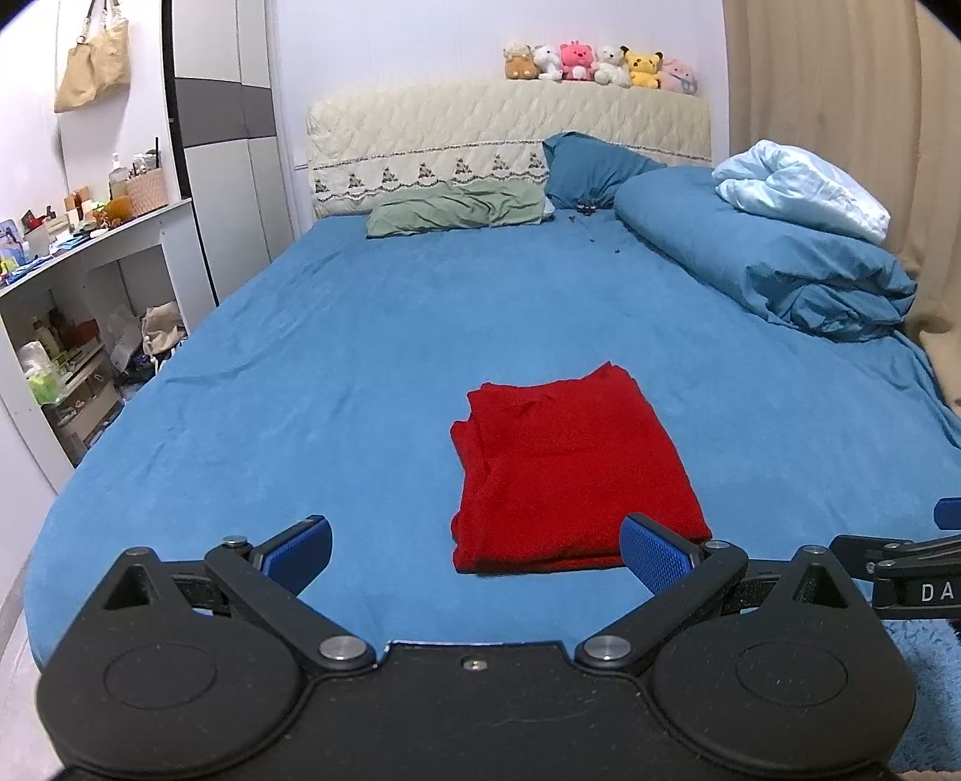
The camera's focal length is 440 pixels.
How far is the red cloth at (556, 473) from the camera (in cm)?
43.2
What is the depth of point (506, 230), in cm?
132.4
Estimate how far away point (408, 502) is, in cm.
43.0
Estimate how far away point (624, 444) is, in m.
0.426
